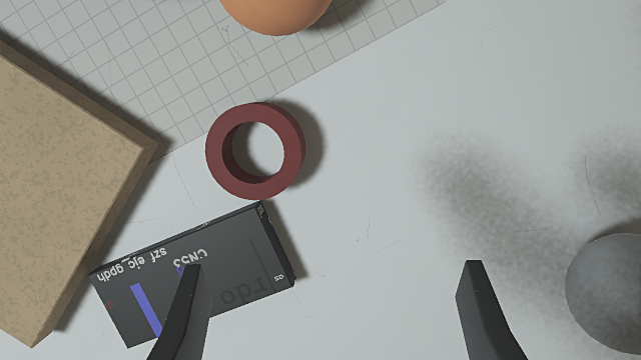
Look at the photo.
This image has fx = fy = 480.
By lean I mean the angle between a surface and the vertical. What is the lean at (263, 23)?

28 deg

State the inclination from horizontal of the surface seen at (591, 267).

76 deg

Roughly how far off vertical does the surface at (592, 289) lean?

27 deg

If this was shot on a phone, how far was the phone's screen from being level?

13 deg

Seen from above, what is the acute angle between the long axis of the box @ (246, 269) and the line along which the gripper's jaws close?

22 deg

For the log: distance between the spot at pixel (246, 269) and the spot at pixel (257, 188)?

1.9 inches

